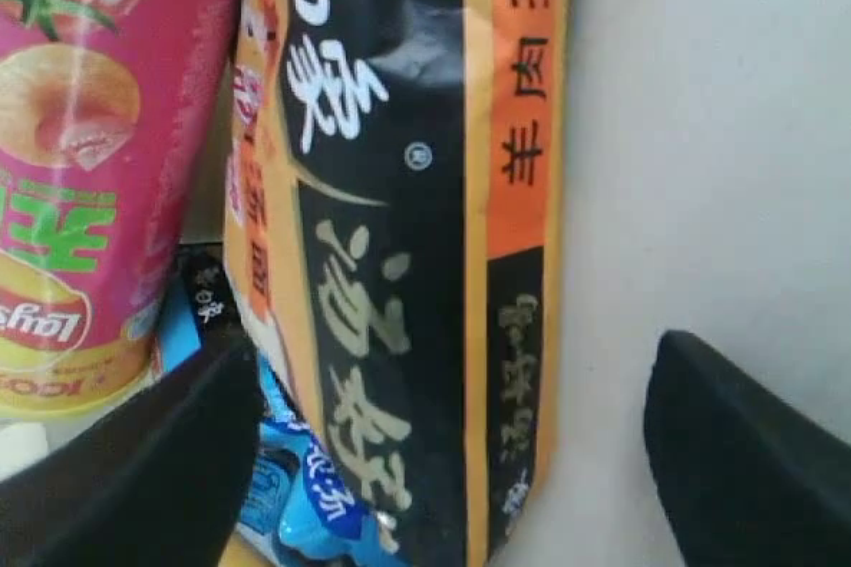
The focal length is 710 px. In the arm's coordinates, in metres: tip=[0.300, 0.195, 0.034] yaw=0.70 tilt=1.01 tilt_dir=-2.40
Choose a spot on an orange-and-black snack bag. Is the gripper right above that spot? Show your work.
Orange-and-black snack bag: pixel (393, 168)
Going straight down, the gripper lands at: (528, 350)
Gap right in the picture ≈ -0.018 m
Gap up in the picture ≈ 0.032 m
Picture right, in the arm's axes = (cos(yaw), sin(yaw)) = (cos(0.70), sin(0.70)) = (0.765, 0.644)
Picture up, in the arm's axes = (-sin(yaw), cos(yaw)) = (-0.644, 0.765)
Move = gap right · picture right + gap up · picture up = -0.018 · (0.765, 0.644) + 0.032 · (-0.644, 0.765) = (-0.034, 0.013) m
Target = tip + move = (0.300, 0.195) + (-0.034, 0.013) = (0.266, 0.208) m
Distance to move = √((-0.034)² + 0.013²) = 0.036 m
Lined up (within 0.02 m)? 0.036 ≥ 0.02, so no
